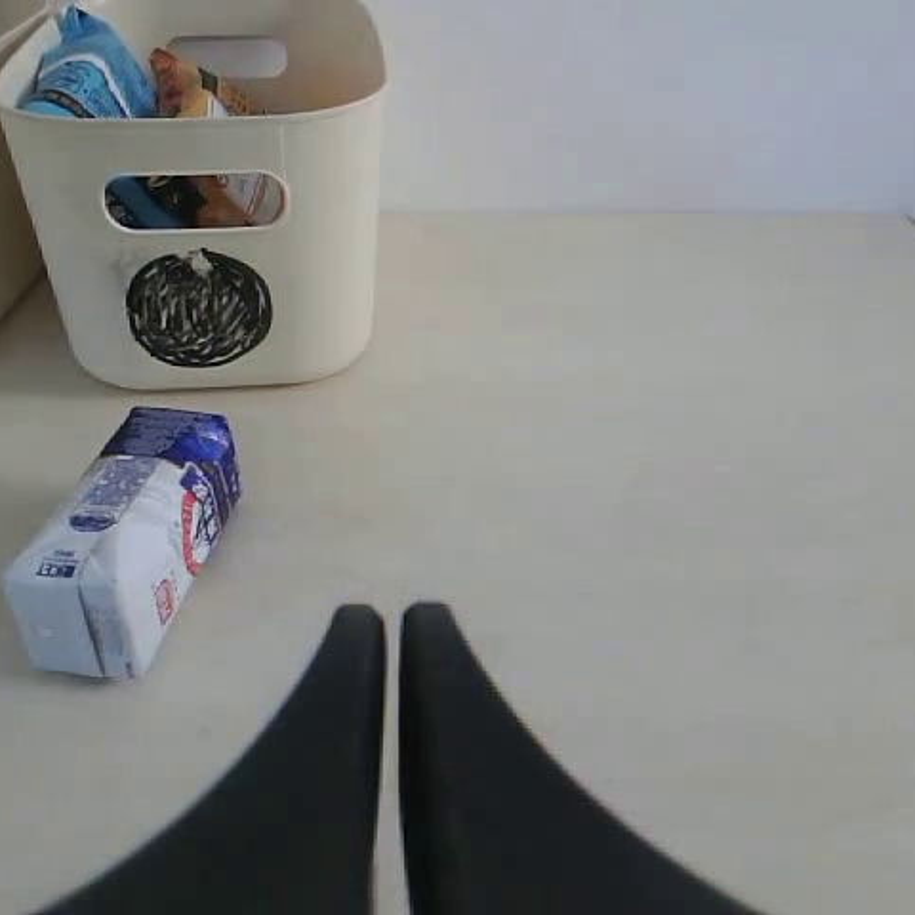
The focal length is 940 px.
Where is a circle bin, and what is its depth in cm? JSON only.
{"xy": [298, 275], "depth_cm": 44.3}
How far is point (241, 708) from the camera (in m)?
0.323
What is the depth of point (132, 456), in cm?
36.0
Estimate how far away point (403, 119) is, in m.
0.630
